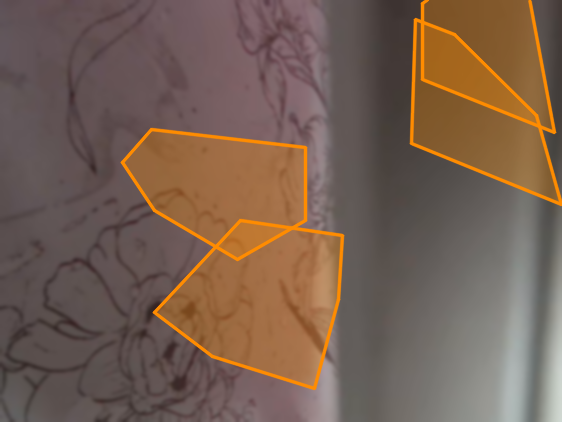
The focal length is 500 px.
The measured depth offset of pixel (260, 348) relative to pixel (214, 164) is 3.9 centimetres.
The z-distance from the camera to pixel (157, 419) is 20.9 centimetres.
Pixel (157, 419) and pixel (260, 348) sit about 6.6 centimetres from each other.
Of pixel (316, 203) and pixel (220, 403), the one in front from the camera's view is pixel (220, 403).
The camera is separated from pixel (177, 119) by 20.5 centimetres.
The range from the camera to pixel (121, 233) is 19.0 centimetres.
